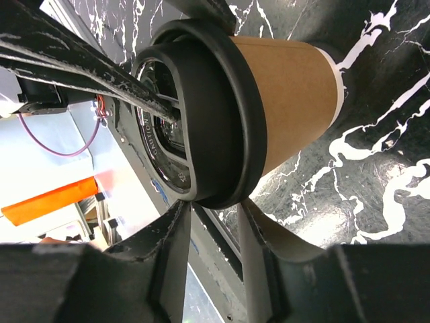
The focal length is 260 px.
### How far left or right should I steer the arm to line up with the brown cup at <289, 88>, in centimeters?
3.3 centimeters to the right.

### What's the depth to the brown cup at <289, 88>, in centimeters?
About 11.3 centimeters.

